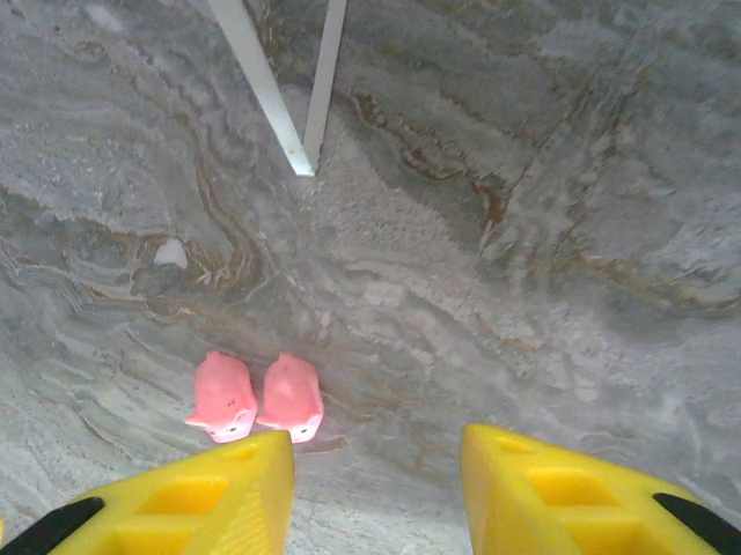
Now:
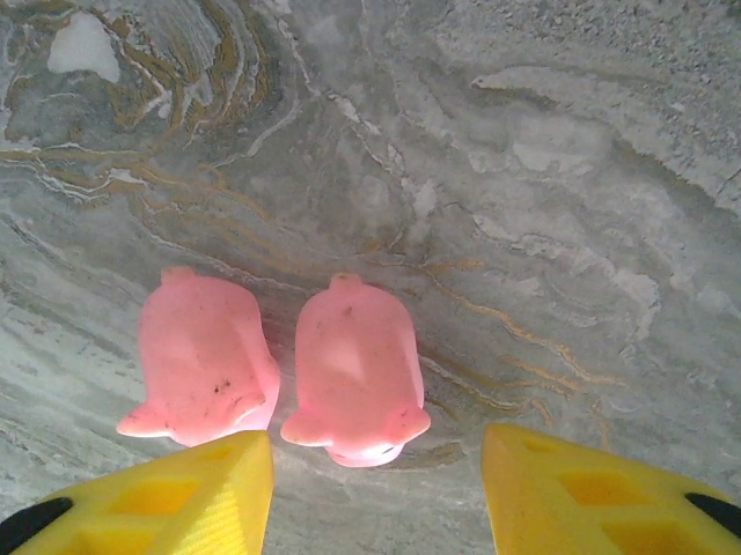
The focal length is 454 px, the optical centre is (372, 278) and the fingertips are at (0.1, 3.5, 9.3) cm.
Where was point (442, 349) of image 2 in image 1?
[335, 389]
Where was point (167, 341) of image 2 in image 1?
[207, 383]
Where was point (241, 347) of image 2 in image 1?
[240, 386]
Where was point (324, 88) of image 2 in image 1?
[280, 270]
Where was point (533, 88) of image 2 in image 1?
[371, 269]
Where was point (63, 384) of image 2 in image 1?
[146, 415]
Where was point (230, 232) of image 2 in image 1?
[236, 336]
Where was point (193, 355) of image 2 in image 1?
[219, 389]
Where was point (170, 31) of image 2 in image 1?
[212, 246]
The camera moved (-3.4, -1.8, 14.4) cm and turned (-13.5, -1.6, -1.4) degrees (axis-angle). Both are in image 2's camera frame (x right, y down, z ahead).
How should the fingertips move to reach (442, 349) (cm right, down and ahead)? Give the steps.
In image 1: (335, 389)
Lens distortion: small
With the camera's turn undone = (335, 389) rotated by (13.5, 1.6, 1.4) degrees = (347, 279)
Shift in x = 347 − 442 = -95 px
Pixels from centre = 347 − 372 = -25 px
Depth = (focal length × move right − pixels from centre × move ahead) ÷ shift = (454 × (-3.4) − (-25) × 14.4) ÷ (-95) = (-1543.6 − (-360)) ÷ (-95) = -1183.6 ÷ (-95) = 12.5 cm
Right of the camera = (x − centre x) × depth ÷ focal length = (442 − 372) × 12.5 ÷ 454 = 1.9 cm
Down from the camera = (y − centre y) × depth ÷ focal length = (349 − 278) × 12.5 ÷ 454 = 2.0 cm
From the fingertips = (right, down, depth) − fingertips = (1.9, 2.0, 12.5) − (0.1, 3.5, 9.3) = (1.8, -1.5, 3.2) cm
Between the fingers? no
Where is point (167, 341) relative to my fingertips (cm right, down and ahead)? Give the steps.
In image 1: (207, 383)
Lens distortion: small
With the camera's turn undone = (207, 383) rotated by (13.5, 1.6, 1.4) degrees = (224, 270)
Shift in y = 270 − 341 = -71 px
Pixels from centre = 270 − 278 = -8 px
Depth = (focal length × move down − pixels from centre × move ahead) ÷ shift = (454 × (-1.8) − (-8) × 14.4) ÷ (-71) = (-817.2 − (-115.2)) ÷ (-71) = -702 ÷ (-71) = 9.9 cm
Right of the camera = (x − centre x) × depth ÷ focal length = (167 − 372) × 9.9 ÷ 454 = -4.5 cm
Down from the camera = (y − centre y) × depth ÷ focal length = (341 − 278) × 9.9 ÷ 454 = 1.4 cm
From the fingertips = (right, down, depth) − fingertips = (-4.5, 1.4, 9.9) − (0.1, 3.5, 9.3) = (-4.6, -2.1, 0.6) cm
Between the fingers? maybe
